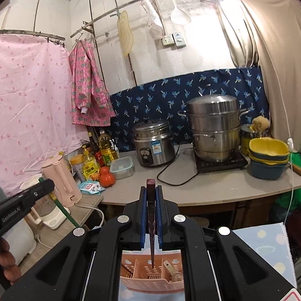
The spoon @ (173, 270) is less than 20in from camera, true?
Yes.
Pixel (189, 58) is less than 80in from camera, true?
Yes.
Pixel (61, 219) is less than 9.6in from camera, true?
No.
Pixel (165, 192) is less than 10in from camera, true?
No.
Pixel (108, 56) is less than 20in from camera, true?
No.
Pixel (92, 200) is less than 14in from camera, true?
No.
